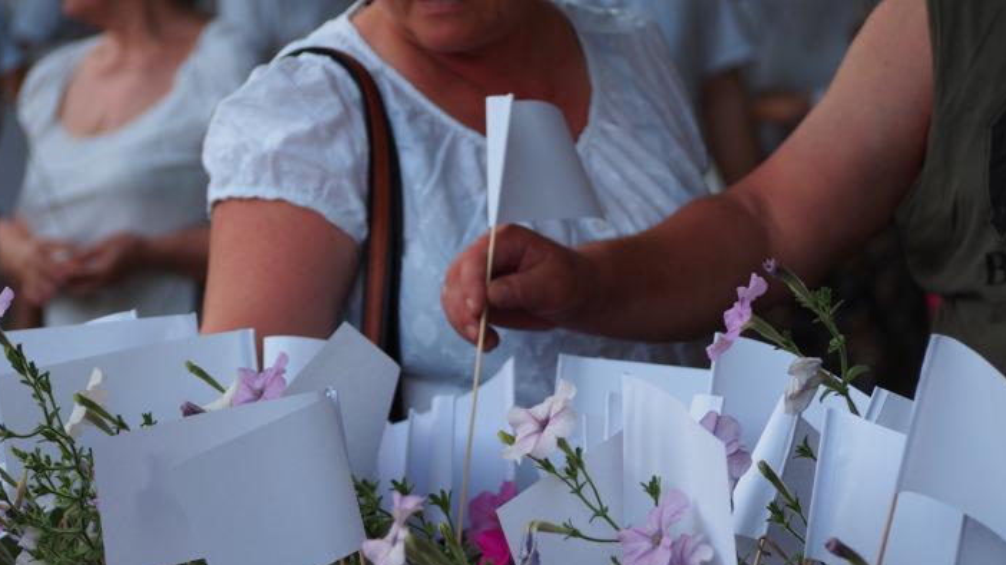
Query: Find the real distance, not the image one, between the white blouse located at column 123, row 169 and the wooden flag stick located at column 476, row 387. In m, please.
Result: Around 1.29 m.
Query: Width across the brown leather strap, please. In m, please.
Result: Around 0.03 m.
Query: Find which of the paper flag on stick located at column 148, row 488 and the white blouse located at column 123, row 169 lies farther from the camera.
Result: The white blouse.
